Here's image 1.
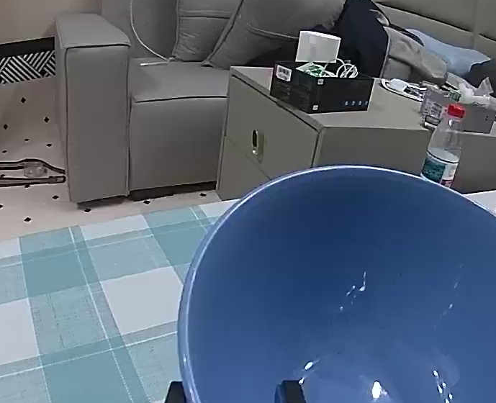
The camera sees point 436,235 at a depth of 7.7 inches.
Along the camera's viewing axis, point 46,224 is 49.3 inches out.
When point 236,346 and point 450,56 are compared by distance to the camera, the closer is point 236,346.
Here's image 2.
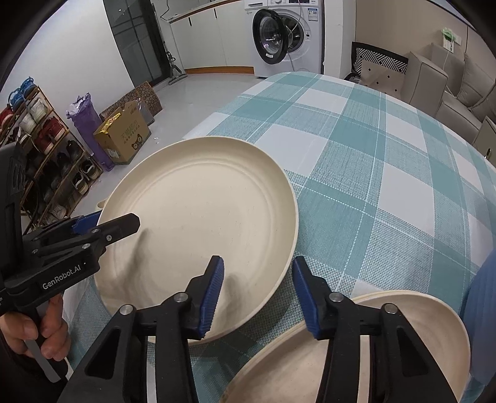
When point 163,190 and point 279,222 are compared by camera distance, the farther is point 163,190.
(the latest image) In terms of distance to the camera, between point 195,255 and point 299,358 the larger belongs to point 195,255.
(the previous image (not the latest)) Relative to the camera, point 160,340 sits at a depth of 14.3 inches.
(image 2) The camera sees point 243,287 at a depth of 5.1 inches.
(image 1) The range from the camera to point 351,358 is 7.5 inches.
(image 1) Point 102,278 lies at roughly 16.6 inches from the camera.
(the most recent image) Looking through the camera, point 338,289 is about 4.9 inches away.
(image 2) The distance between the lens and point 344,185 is 6.7 inches.
